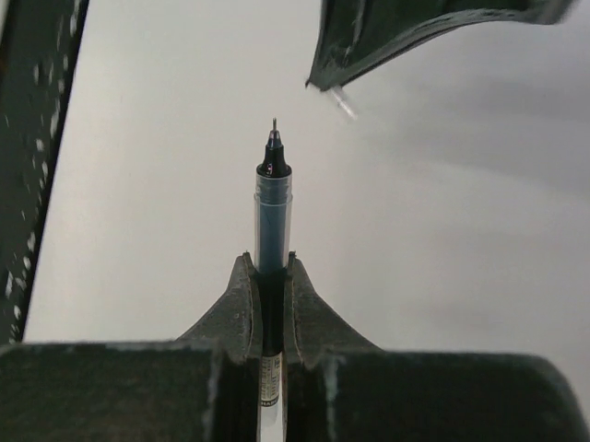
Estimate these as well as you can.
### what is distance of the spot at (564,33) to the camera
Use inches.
14.9in

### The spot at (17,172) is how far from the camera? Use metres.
0.268m

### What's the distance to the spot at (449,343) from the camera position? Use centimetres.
32.1cm

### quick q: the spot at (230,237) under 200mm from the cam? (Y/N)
N

